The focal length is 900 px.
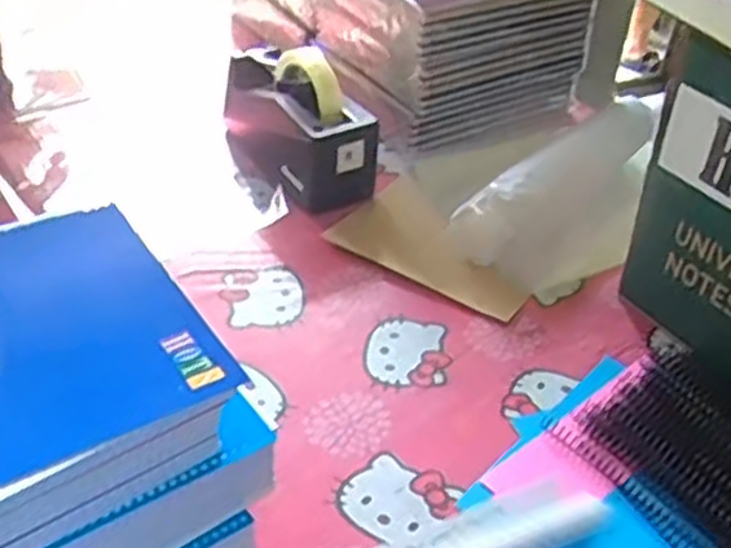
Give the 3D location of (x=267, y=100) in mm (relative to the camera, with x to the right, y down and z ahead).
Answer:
(-100, -177, 918)

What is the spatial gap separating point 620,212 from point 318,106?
319 millimetres

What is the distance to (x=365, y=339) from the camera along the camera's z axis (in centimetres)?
76.8

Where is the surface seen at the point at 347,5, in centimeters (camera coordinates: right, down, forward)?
(-2.0, -30.0, 100.7)

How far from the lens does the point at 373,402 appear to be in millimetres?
710

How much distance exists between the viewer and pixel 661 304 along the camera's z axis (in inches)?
31.45

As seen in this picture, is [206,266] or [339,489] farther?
[206,266]

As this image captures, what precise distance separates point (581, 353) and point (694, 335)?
98mm

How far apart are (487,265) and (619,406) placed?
8.03 inches

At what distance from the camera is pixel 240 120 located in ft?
3.224

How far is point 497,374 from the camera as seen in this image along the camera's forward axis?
745mm

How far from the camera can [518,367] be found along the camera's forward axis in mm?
747

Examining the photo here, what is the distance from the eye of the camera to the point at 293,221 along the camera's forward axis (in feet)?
2.929

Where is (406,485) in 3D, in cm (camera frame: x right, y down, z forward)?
(3.0, 15.3, 64.8)

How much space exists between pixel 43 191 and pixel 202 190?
17.8 cm

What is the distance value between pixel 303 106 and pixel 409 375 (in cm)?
32.0

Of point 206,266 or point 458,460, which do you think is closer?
point 458,460

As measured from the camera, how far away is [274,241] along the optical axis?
87.3cm

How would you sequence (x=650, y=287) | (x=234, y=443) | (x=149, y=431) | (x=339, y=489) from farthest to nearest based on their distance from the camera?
(x=650, y=287) → (x=339, y=489) → (x=234, y=443) → (x=149, y=431)

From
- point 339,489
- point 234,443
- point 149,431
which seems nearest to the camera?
point 149,431

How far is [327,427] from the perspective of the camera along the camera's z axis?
686mm

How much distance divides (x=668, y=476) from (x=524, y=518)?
0.402m

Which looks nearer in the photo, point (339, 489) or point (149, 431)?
point (149, 431)
